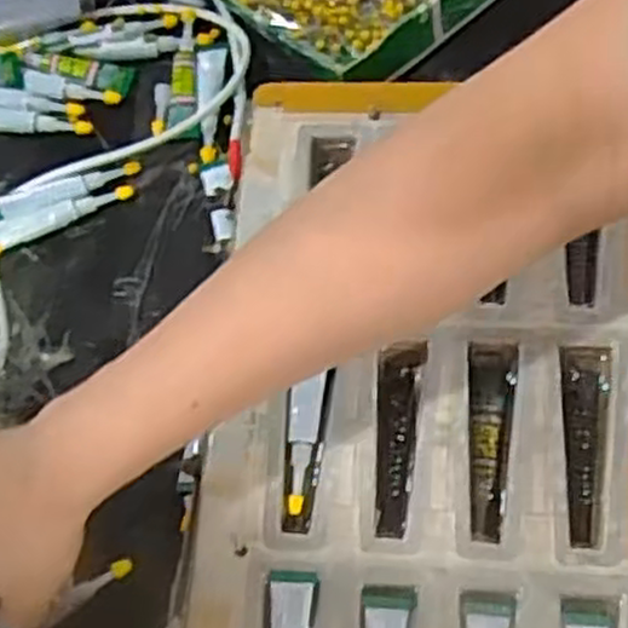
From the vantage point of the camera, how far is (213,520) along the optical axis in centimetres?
38.4

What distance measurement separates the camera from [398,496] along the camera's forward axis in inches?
14.97

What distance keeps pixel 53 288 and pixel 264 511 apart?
0.189m

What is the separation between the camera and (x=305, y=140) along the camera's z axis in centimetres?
45.9

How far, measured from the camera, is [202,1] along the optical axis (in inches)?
21.28

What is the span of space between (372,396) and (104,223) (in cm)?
19.6

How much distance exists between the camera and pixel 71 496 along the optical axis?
320mm

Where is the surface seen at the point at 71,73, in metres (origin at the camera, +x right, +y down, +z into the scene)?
(-0.140, -0.139, 0.536)

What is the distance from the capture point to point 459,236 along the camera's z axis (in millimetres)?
285

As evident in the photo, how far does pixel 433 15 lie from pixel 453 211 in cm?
25.6

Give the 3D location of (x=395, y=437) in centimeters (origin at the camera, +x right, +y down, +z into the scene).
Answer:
(3.7, 5.6, 39.0)

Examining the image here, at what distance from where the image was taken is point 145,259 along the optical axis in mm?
488

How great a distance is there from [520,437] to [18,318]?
273 millimetres

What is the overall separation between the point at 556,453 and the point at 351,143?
0.189 m

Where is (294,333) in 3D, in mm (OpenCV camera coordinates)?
(-6, 7, 300)

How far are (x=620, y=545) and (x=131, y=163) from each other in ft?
1.072

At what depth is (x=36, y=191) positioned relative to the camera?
1.626 ft

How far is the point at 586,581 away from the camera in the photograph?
34.9 cm
